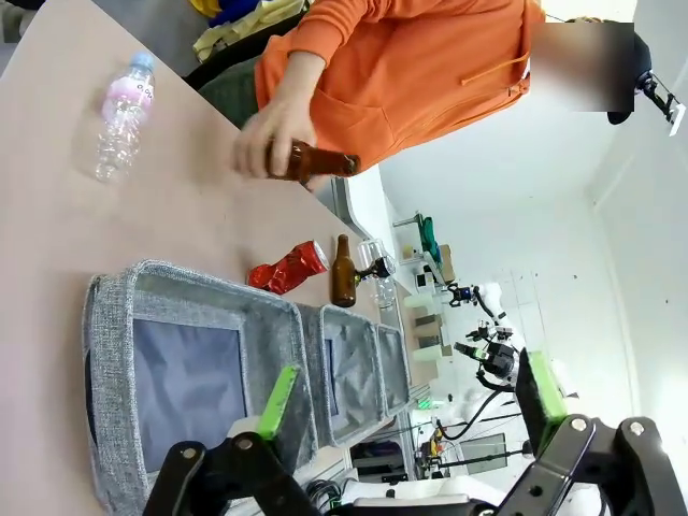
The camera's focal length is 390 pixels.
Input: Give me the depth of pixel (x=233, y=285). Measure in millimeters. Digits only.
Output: 404
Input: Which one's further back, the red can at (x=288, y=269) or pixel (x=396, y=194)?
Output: pixel (x=396, y=194)
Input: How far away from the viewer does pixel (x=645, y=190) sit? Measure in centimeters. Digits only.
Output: 230.2
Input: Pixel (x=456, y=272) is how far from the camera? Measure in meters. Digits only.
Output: 3.592
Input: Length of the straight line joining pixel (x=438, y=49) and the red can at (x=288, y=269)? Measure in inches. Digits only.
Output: 19.2
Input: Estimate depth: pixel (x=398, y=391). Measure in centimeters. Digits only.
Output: 107.4
